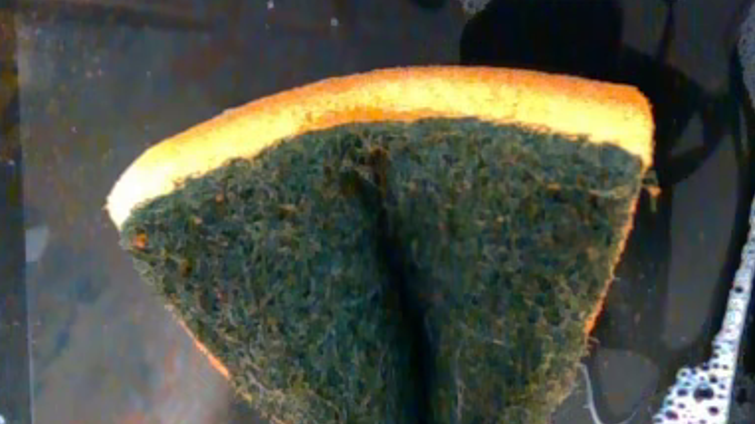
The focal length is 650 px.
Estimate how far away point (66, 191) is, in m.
0.13
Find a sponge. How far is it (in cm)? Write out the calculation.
Location: (375, 226)
Edge pixels: (251, 404), (600, 84)
Size in pixels = √((600 - 251)² + (404 - 84)²) = 473 px
Actual size ≈ 5.5 cm
Distance from the camera = focal length × actual size / size in pixels = 650 × 5.5 / 473 = 7.6 cm
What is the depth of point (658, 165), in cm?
11.3
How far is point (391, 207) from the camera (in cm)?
7.5
